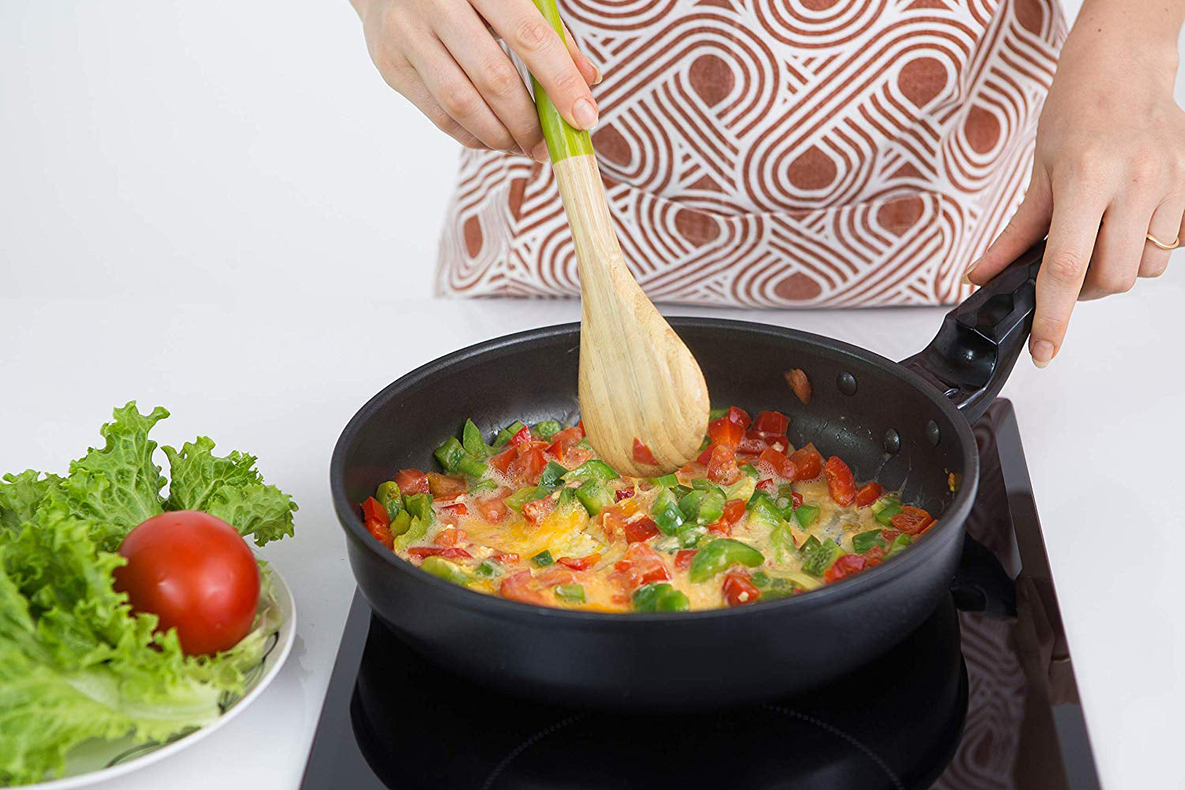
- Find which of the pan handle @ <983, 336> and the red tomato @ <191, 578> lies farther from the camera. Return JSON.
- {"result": "pan handle"}
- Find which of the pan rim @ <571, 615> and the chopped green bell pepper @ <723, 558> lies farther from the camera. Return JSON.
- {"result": "chopped green bell pepper"}
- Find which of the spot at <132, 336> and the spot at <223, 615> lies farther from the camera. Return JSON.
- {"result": "spot at <132, 336>"}
